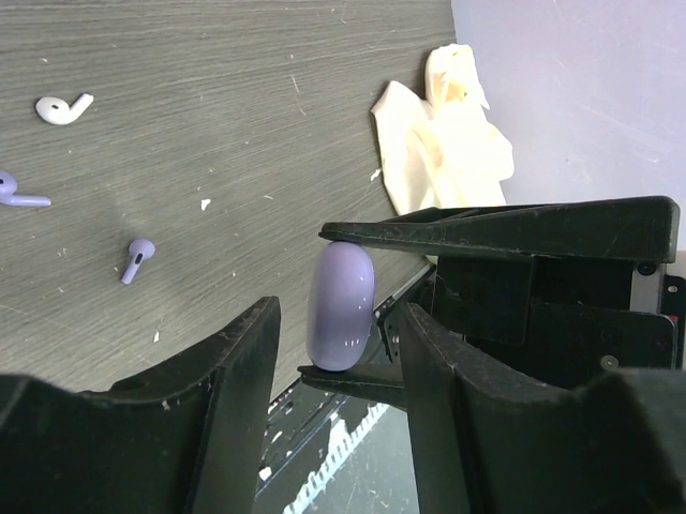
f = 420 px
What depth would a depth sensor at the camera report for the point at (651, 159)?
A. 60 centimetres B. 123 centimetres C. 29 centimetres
A.
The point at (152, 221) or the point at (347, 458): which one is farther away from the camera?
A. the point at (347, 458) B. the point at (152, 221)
A.
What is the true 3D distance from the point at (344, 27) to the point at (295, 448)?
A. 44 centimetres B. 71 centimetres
A.
